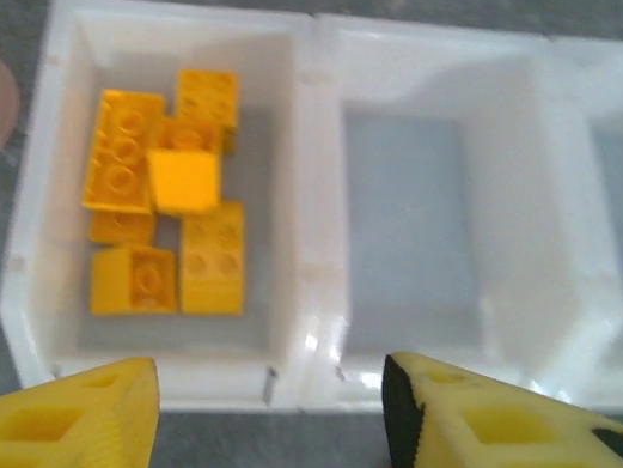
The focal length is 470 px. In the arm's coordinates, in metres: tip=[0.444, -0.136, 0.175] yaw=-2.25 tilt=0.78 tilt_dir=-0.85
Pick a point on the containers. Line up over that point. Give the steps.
Containers: at (311, 156)
Where the gripper would land: (226, 368)
Error right in the image ≈ 0.033 m
Error up in the image ≈ 0.085 m
Image right, in the arm's axes = (cos(yaw), sin(yaw)) = (cos(-2.25), sin(-2.25)) = (-0.628, -0.778)
Image up, in the arm's axes = (-sin(yaw), cos(yaw)) = (0.778, -0.628)
Move = error right * image right + error up * image up = 0.033 * (-0.628, -0.778) + 0.085 * (0.778, -0.628) = (0.045, -0.079) m
Target = tip + move = (0.444, -0.136) + (0.045, -0.079) = (0.489, -0.215) m
Length of the move = sqrt(0.045^2 + (-0.079)^2) = 0.091 m
Lined up before the move (within 0.02 m)? 0.091 >= 0.02, so no
